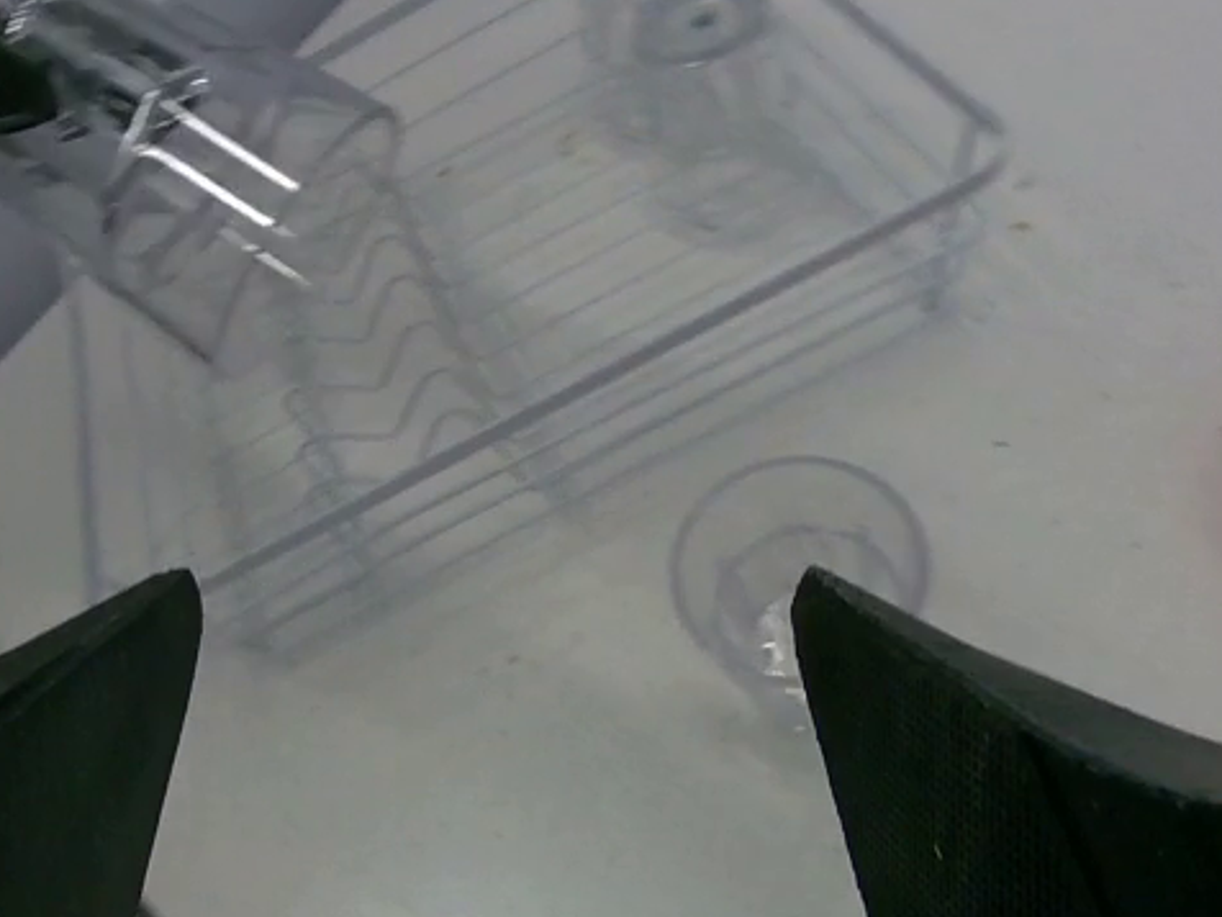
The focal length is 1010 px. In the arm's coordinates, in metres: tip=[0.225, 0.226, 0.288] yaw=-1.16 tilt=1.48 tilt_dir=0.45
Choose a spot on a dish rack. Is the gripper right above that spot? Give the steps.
Dish rack: at (509, 340)
Where the gripper would land: (779, 897)
Gap right in the image ≈ -0.099 m
Gap up in the image ≈ 0.285 m
Image right, in the arm's axes = (cos(yaw), sin(yaw)) = (cos(-1.16), sin(-1.16)) = (0.399, -0.917)
Image up, in the arm's axes = (-sin(yaw), cos(yaw)) = (0.917, 0.399)
Move = gap right × image right + gap up × image up = -0.099 × (0.399, -0.917) + 0.285 × (0.917, 0.399) = (0.222, 0.204) m
New position = tip + move = (0.225, 0.226) + (0.222, 0.204) = (0.447, 0.430) m
Distance to move = √(0.222² + 0.204²) = 0.301 m
Lined up (within 0.02 m)? 0.301 ≥ 0.02, so no
